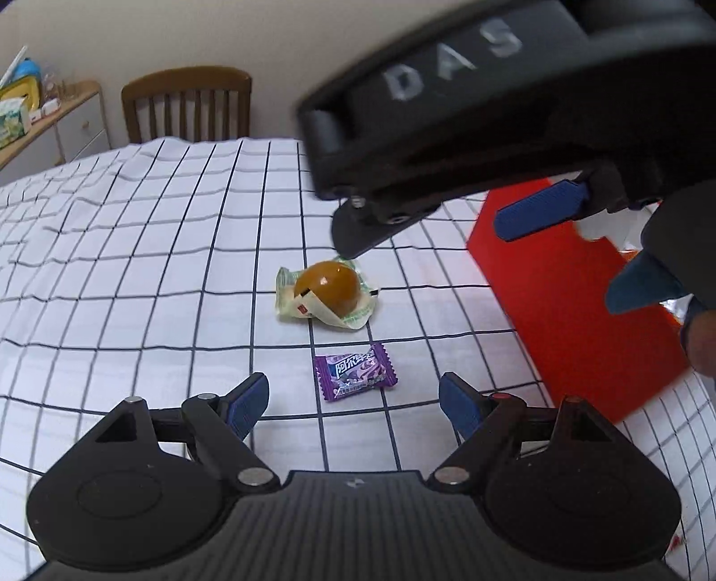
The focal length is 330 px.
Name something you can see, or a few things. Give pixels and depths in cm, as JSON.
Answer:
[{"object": "purple candy", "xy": [355, 376], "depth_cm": 18.2}]

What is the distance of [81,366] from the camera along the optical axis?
16.1 centimetres

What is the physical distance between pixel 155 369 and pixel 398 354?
5.94 inches

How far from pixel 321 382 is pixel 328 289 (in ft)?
0.18

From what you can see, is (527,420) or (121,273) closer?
(527,420)

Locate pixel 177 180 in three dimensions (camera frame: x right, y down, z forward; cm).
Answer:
(-19.2, -12.9, 31.4)

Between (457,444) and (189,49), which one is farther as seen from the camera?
(189,49)

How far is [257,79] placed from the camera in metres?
0.82

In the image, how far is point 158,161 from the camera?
34.0cm

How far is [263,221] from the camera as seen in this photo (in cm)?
28.0

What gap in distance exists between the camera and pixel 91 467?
0.05 meters

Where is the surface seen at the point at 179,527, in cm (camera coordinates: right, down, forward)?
(-3.0, 3.9, 4.1)

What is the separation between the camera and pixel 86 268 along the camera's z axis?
0.21 metres

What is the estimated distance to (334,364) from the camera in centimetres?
18.8

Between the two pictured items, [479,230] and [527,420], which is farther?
[479,230]

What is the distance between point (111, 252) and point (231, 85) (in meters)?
0.73

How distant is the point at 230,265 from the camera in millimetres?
239

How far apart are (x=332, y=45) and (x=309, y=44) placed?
0.07 m
